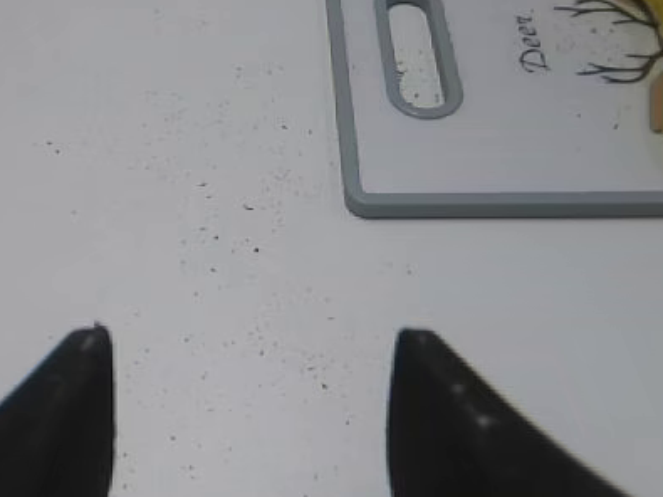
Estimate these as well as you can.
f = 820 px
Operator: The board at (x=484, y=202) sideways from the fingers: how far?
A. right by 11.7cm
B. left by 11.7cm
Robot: A
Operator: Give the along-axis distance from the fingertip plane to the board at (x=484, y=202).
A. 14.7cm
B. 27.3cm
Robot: B
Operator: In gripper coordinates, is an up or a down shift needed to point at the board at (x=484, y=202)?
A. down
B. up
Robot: A
